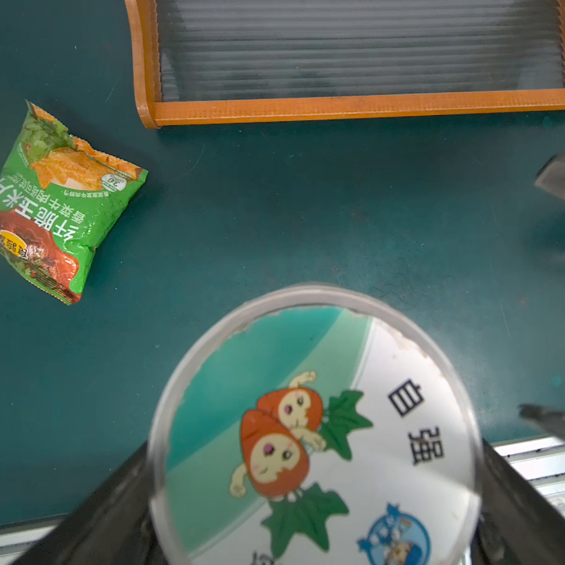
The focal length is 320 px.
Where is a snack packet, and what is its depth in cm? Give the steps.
Position in the image: (56, 214)
Opposite edges: (14, 268), (87, 142)
Apparent size = sqrt((87 - 14)**2 + (268 - 142)**2) = 146 px
True size ~ 13.1 cm
Distance = focal length * true size / apparent size = 320 * 13.1 / 146 = 28.7 cm
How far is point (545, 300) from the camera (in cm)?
36.6
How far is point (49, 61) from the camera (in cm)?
33.4
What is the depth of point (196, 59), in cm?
33.8
